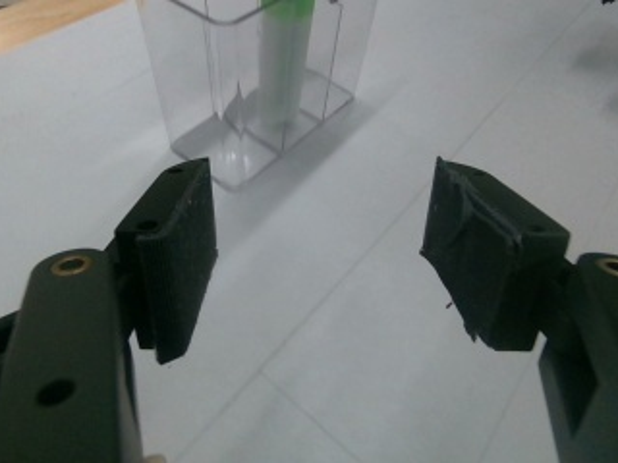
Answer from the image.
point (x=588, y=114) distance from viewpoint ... 318 mm
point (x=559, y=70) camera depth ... 351 mm
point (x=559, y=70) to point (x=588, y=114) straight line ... 56 mm
